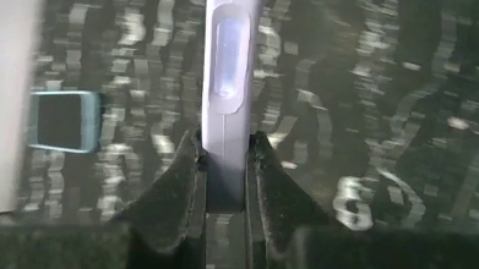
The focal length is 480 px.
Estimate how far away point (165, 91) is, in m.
0.500
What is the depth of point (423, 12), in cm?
32.7
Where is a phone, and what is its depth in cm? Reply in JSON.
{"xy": [66, 117], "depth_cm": 60.6}
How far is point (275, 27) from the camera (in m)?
0.411
